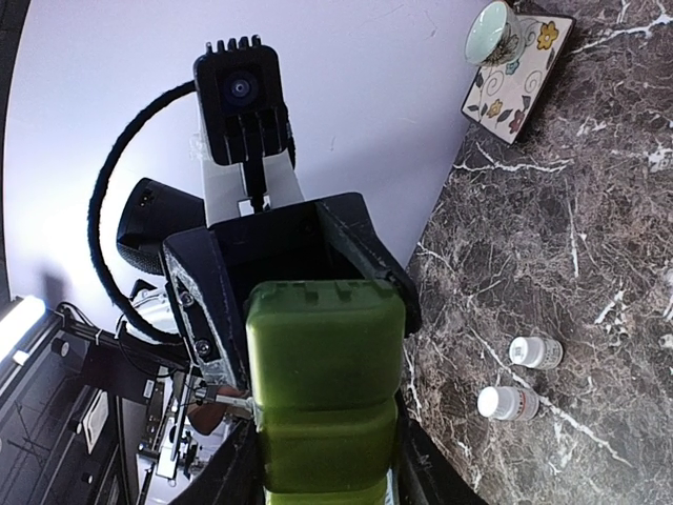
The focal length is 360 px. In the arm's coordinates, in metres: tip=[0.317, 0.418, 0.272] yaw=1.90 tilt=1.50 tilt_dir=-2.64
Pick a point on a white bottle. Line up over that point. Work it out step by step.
White bottle: pixel (506, 404)
Spot straight below the gripper: (672, 435)
Gap right in the picture: about -0.107 m
Gap up in the picture: about 0.101 m
Picture right, in the arm's axes = (cos(yaw), sin(yaw)) = (cos(1.90), sin(1.90)) = (-0.323, 0.946)
Picture up, in the arm's axes = (-sin(yaw), cos(yaw)) = (-0.946, -0.323)
Move = gap right * picture right + gap up * picture up = -0.107 * (-0.323, 0.946) + 0.101 * (-0.946, -0.323) = (-0.061, -0.134) m
Target = tip + move = (0.317, 0.418) + (-0.061, -0.134) = (0.256, 0.284) m
Distance to move = sqrt((-0.061)^2 + (-0.134)^2) = 0.147 m
Lined up to begin with (within 0.02 m)? 0.147 >= 0.02, so no
